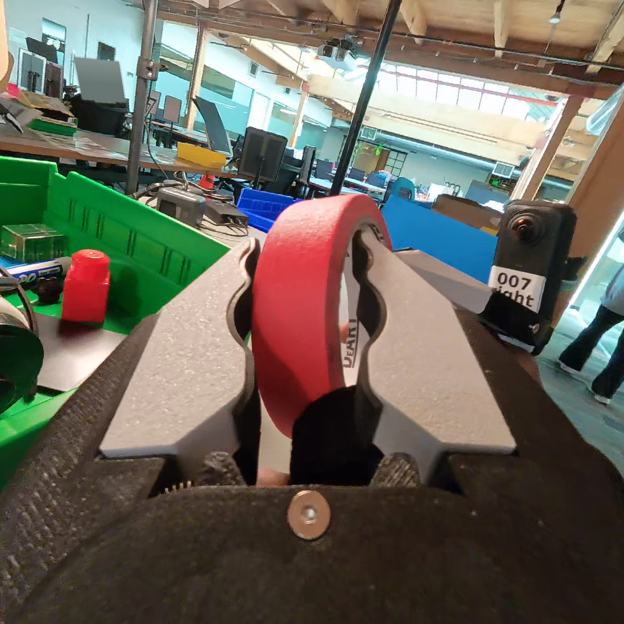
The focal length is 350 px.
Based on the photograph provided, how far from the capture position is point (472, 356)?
0.266ft

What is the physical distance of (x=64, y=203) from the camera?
359 mm

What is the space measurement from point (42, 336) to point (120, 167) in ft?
6.878

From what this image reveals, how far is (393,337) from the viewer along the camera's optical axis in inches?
3.39

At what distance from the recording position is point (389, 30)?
4.396 feet

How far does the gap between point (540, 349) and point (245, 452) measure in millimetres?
225

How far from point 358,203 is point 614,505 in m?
0.101

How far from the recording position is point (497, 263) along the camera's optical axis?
270mm

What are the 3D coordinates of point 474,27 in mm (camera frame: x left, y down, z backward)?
(-2207, -3891, -4430)

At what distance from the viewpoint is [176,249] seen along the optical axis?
0.308 meters

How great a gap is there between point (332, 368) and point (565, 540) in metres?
0.063

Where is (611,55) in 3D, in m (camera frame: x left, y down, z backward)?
(-3.617, -3.123, -3.996)

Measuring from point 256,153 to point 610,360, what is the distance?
2953 millimetres

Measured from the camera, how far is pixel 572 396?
2619 millimetres

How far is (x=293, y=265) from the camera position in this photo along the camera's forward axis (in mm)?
108

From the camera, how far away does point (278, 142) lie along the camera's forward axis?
6.828 ft

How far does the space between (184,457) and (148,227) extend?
302mm

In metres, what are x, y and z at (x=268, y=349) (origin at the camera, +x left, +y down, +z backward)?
(0.014, 0.011, -0.111)
